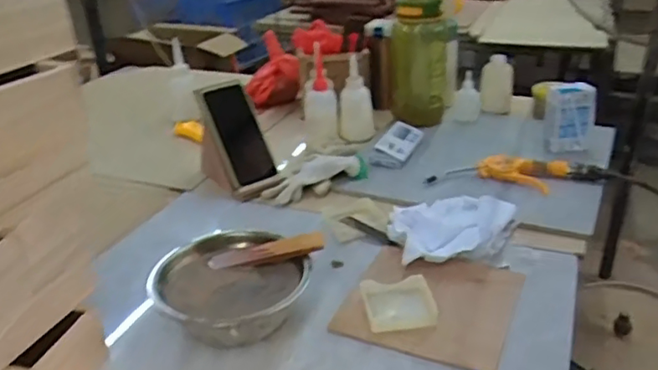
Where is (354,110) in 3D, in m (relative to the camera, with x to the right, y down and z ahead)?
(0.050, -0.145, 1.173)

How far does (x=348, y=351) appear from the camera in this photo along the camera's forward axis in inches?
24.55

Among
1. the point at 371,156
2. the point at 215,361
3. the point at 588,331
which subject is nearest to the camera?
the point at 215,361

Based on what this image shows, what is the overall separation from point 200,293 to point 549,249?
0.46 m

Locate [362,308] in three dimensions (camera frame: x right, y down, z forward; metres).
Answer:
(0.038, 0.139, 0.678)

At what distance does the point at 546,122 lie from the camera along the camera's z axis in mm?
1079

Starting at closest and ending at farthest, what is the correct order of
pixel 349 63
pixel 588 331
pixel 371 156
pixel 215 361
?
1. pixel 215 361
2. pixel 371 156
3. pixel 349 63
4. pixel 588 331

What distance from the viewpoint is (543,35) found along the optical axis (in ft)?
6.53

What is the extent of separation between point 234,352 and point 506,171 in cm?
54.8

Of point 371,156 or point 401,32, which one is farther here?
point 401,32

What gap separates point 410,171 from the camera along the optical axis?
1008 millimetres

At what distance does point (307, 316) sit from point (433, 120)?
68.1 cm

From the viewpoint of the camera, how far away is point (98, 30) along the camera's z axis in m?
1.86

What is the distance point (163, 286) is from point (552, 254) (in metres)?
0.50

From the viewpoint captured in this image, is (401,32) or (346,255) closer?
(346,255)

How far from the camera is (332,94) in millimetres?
1122

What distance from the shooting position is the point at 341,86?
1150 millimetres

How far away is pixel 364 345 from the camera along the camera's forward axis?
0.63 m

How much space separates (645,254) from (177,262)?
6.247ft

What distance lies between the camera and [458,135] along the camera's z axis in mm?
1149

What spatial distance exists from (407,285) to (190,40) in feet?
7.69

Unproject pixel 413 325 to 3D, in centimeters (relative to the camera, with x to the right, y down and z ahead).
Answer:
(9.4, 15.4, 66.1)

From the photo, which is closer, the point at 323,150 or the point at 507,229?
the point at 507,229
